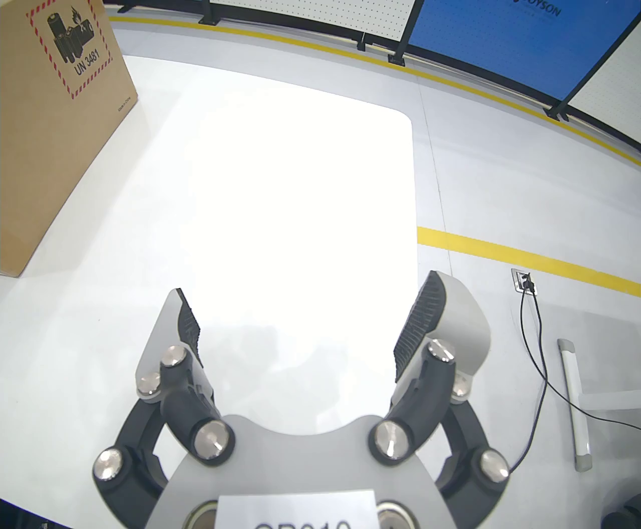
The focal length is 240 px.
Can you estimate how far the desk located at (276, 200) is from the spot at pixel (568, 247) in millimeters?
1681 mm.

Can you estimate how far the spot at pixel (159, 152) is from the box located at (55, 125) in millimeters?
102 mm.

Can you estimate how far the spot at pixel (91, 33) is from the spot at pixel (541, 181) in millimeters?
2106 mm.

Can you estimate how far the spot at pixel (279, 249) is from the spot at pixel (359, 115) in millimeters?
290 mm.

How far away does the box located at (55, 125) sit from the point where this was shot in millimeters?
223 mm.

Distance of the spot at pixel (159, 152) from the lens in millimeters?
301 mm.

Determine whether the desk located at (276, 200) is positioned farther from the camera than the spot at pixel (359, 115). (Y/N)
N.

